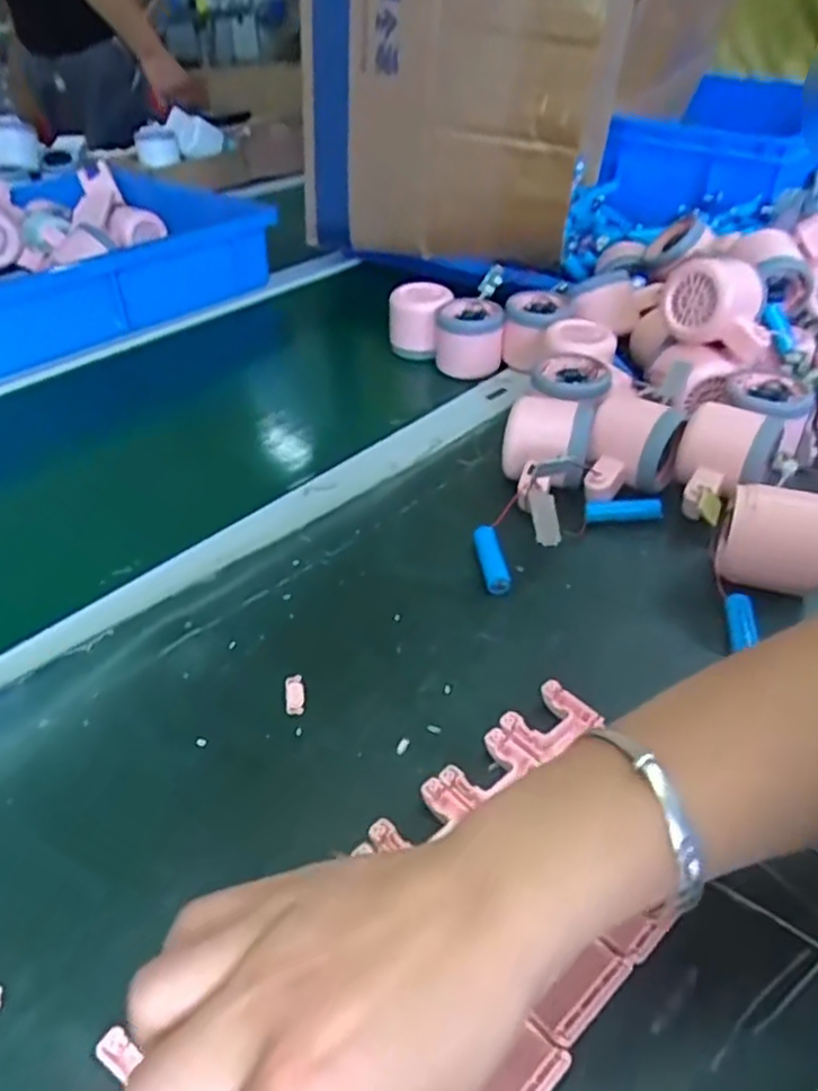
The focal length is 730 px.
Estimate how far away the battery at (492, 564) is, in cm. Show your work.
Edge pixels: (480, 525), (502, 594)
True size ≈ 4.4 cm
Apparent size = sqrt((502 - 480)^2 + (594 - 525)^2) = 72 px
Distance from the camera = focal length * true size / apparent size = 730 * 4.4 / 72 = 44.6 cm
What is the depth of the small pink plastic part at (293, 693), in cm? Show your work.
Edge pixels: (295, 675), (295, 716)
True size ≈ 2.1 cm
Apparent size = 716 - 675 = 41 px
Distance from the camera = focal length * true size / apparent size = 730 * 2.1 / 41 = 37.4 cm
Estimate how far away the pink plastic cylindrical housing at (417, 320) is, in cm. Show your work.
Edge pixels: (421, 281), (421, 360)
True size ≈ 7.2 cm
Apparent size = 360 - 281 = 79 px
Distance from the camera = focal length * true size / apparent size = 730 * 7.2 / 79 = 66.5 cm
